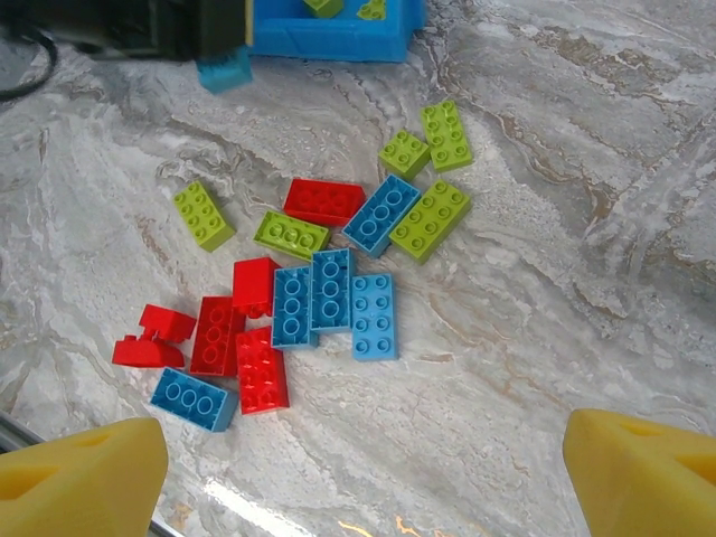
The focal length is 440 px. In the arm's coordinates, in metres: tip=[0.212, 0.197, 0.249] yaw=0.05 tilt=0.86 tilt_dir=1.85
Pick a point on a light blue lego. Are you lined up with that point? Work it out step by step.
Light blue lego: pixel (374, 330)
Spot straight below the gripper: (451, 442)
Error right in the image ≈ -0.047 m
Error up in the image ≈ 0.078 m
Image right, in the arm's axes = (cos(yaw), sin(yaw)) = (cos(0.05), sin(0.05)) = (0.999, 0.050)
Image up, in the arm's axes = (-sin(yaw), cos(yaw)) = (-0.050, 0.999)
Move = error right × image right + error up × image up = -0.047 × (0.999, 0.050) + 0.078 × (-0.050, 0.999) = (-0.051, 0.076) m
Target = tip + move = (0.212, 0.197) + (-0.051, 0.076) = (0.161, 0.273) m
Distance to move = √((-0.051)² + 0.076²) = 0.092 m
Lined up (within 0.02 m)? 0.092 ≥ 0.02, so no
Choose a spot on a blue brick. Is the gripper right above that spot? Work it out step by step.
Blue brick: pixel (369, 228)
Spot straight below the gripper: (451, 442)
Error right in the image ≈ -0.049 m
Error up in the image ≈ 0.165 m
Image right, in the arm's axes = (cos(yaw), sin(yaw)) = (cos(0.05), sin(0.05)) = (0.999, 0.050)
Image up, in the arm's axes = (-sin(yaw), cos(yaw)) = (-0.050, 0.999)
Move = error right × image right + error up × image up = -0.049 × (0.999, 0.050) + 0.165 × (-0.050, 0.999) = (-0.057, 0.162) m
Target = tip + move = (0.212, 0.197) + (-0.057, 0.162) = (0.155, 0.359) m
Distance to move = √((-0.057)² + 0.162²) = 0.172 m
Lined up (within 0.02 m)? 0.172 ≥ 0.02, so no
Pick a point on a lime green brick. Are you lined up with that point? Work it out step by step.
Lime green brick: pixel (209, 229)
Spot straight below the gripper: (451, 442)
Error right in the image ≈ -0.194 m
Error up in the image ≈ 0.182 m
Image right, in the arm's axes = (cos(yaw), sin(yaw)) = (cos(0.05), sin(0.05)) = (0.999, 0.050)
Image up, in the arm's axes = (-sin(yaw), cos(yaw)) = (-0.050, 0.999)
Move = error right × image right + error up × image up = -0.194 × (0.999, 0.050) + 0.182 × (-0.050, 0.999) = (-0.203, 0.172) m
Target = tip + move = (0.212, 0.197) + (-0.203, 0.172) = (0.009, 0.369) m
Distance to move = √((-0.203)² + 0.172²) = 0.266 m
Lined up (within 0.02 m)? 0.266 ≥ 0.02, so no
